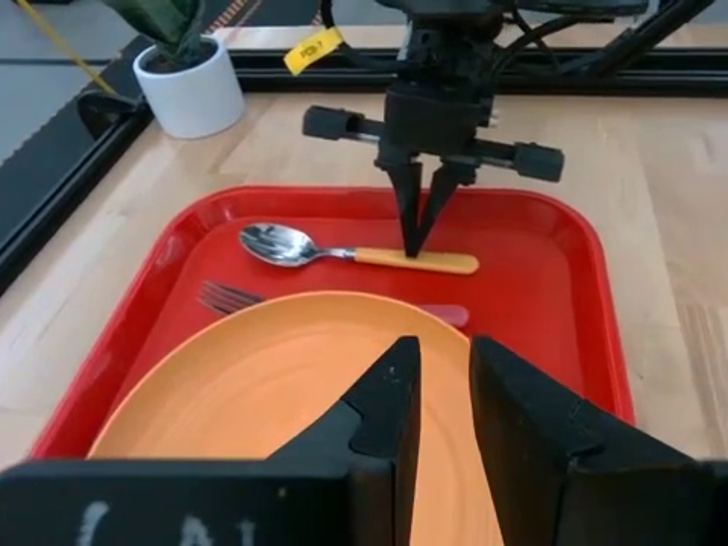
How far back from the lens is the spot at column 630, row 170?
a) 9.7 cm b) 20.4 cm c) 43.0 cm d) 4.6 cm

c

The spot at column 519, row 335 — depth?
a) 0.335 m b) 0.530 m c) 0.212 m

a

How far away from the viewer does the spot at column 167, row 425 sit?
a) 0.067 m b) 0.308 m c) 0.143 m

b

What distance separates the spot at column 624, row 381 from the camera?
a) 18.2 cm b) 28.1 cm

b

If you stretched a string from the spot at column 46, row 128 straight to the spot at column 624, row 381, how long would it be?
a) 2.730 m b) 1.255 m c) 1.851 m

a

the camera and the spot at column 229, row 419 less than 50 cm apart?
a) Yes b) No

a

